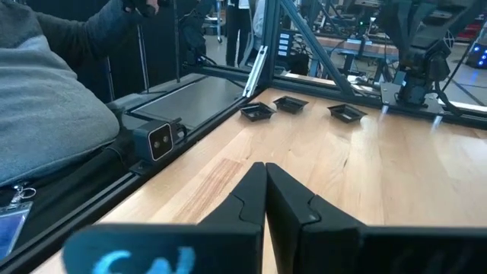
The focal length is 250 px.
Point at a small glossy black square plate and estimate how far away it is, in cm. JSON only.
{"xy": [291, 105], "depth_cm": 54.5}
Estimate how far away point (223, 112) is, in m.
0.506
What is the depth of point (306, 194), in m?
0.075
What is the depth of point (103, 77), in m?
2.225
